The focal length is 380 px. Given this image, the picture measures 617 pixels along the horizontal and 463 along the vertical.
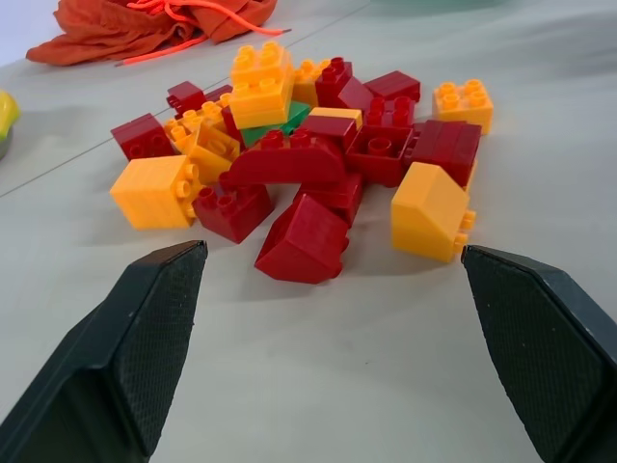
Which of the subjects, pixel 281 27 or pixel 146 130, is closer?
pixel 146 130

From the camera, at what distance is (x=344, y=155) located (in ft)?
0.644

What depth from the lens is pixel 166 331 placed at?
0.244 feet

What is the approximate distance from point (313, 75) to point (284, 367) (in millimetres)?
192

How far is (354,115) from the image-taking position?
0.202 meters

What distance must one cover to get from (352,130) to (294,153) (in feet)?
0.119

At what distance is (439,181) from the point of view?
162 millimetres

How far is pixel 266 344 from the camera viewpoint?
0.492ft

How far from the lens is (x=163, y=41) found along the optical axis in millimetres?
506

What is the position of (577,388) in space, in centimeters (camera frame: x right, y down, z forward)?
(4.4, 2.5, 6.1)

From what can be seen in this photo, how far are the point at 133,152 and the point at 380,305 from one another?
18.9cm

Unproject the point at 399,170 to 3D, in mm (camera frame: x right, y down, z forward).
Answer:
(46, -31, 191)

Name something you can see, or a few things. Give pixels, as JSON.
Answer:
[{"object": "green block", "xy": [293, 117]}]

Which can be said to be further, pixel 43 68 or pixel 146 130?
pixel 43 68

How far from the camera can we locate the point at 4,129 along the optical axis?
0.326 m

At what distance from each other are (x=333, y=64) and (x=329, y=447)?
22.2cm

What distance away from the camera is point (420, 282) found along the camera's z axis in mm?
159
